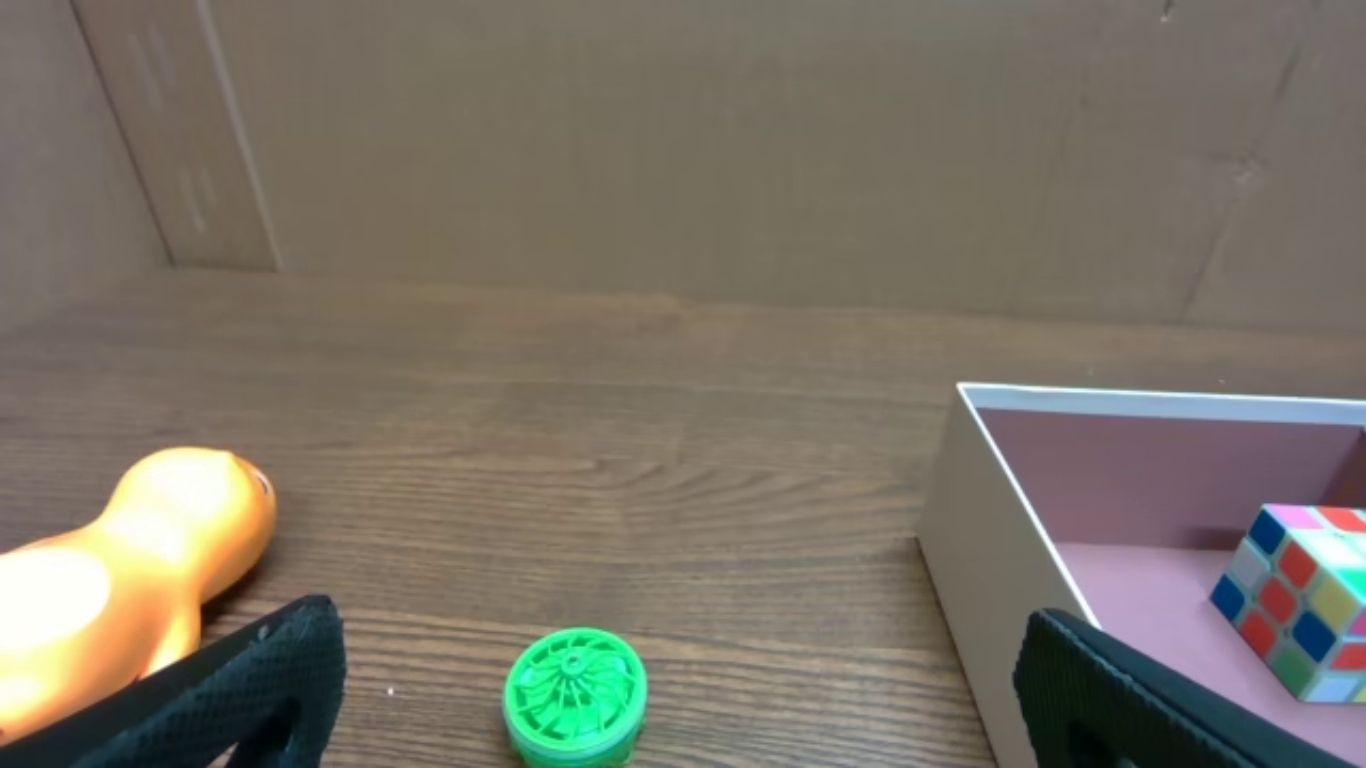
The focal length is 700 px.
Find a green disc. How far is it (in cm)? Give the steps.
Position in the image: (577, 692)
Endpoints: (504, 697), (645, 697)
Apparent size = 645 - 504 = 141 px
Physical size: about 4.9 cm
Distance from the camera = focal length * physical size / apparent size = 700 * 4.9 / 141 = 24.3 cm
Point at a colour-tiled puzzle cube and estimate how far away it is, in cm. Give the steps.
Position in the image: (1288, 596)
Endpoints: (1289, 506), (1289, 690)
Apparent size = 690 - 506 = 184 px
Physical size: about 7.4 cm
Distance from the camera = focal length * physical size / apparent size = 700 * 7.4 / 184 = 28.2 cm
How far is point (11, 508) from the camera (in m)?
0.355
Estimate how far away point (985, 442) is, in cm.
27.3
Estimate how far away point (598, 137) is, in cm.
54.6
